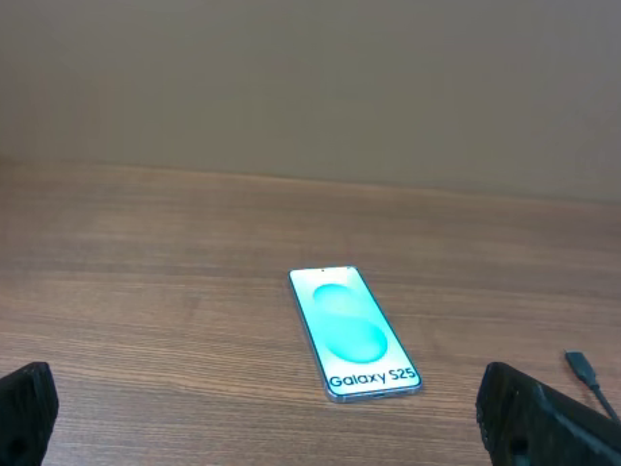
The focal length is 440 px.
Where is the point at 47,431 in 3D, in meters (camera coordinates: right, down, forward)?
(-0.056, 0.042, 0.088)

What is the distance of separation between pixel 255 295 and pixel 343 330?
0.087 meters

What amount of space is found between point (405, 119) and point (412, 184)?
0.313ft

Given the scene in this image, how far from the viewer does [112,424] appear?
0.875ft

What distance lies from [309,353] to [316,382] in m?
0.029

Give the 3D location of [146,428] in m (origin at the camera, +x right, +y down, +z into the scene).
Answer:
(-0.103, 0.123, 0.267)

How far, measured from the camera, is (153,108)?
57.1 cm

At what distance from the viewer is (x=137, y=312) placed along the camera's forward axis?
0.357 meters

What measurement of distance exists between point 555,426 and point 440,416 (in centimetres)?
25.1

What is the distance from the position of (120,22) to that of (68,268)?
316 millimetres

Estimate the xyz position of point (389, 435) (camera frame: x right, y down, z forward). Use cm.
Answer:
(5.0, 13.0, 28.6)

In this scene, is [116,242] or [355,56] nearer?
[116,242]

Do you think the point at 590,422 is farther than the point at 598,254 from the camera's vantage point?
No

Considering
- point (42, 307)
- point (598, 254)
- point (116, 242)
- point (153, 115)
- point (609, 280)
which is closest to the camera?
point (42, 307)

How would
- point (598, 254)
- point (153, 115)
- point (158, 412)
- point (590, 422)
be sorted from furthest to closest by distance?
point (153, 115), point (598, 254), point (158, 412), point (590, 422)

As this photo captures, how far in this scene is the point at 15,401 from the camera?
0.248 feet

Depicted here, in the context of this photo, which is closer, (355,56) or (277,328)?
(277,328)

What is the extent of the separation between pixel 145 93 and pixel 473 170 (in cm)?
45.9

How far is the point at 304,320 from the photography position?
366 millimetres

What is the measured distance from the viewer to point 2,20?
511mm

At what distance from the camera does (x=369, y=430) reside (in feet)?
0.941

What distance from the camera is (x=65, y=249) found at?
425mm

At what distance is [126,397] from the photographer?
284 millimetres
